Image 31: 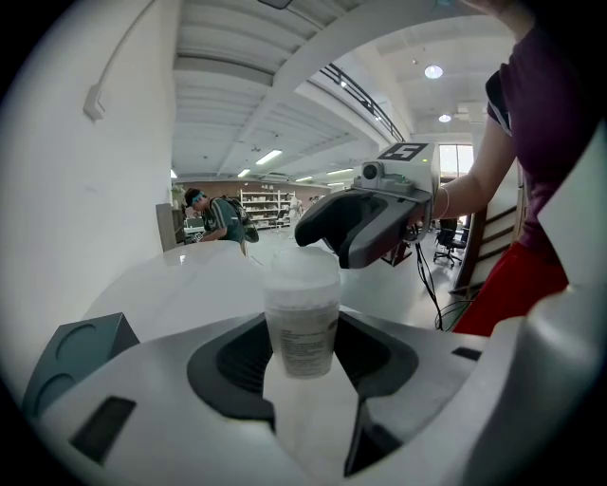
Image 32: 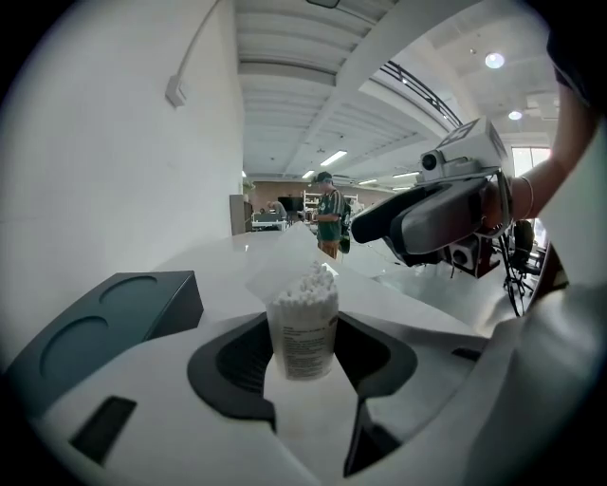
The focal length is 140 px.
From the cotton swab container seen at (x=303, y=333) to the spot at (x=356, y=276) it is 0.30 m.
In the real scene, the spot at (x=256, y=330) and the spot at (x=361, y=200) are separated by 4.91 m, point to point.
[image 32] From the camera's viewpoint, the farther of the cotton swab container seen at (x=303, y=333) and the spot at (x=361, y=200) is the spot at (x=361, y=200).
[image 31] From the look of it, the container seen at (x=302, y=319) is 0.07 m from the camera.
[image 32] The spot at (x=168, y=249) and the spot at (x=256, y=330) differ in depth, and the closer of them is the spot at (x=256, y=330).
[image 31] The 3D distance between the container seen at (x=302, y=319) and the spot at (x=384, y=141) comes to 3.75 m.
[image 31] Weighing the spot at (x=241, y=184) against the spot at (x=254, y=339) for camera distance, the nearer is the spot at (x=254, y=339).
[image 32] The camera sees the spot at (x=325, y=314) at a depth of 0.07 m.
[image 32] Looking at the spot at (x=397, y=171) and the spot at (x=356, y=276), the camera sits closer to the spot at (x=356, y=276).
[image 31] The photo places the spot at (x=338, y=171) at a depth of 4.41 m.
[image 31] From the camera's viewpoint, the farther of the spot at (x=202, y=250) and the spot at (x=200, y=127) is the spot at (x=200, y=127).
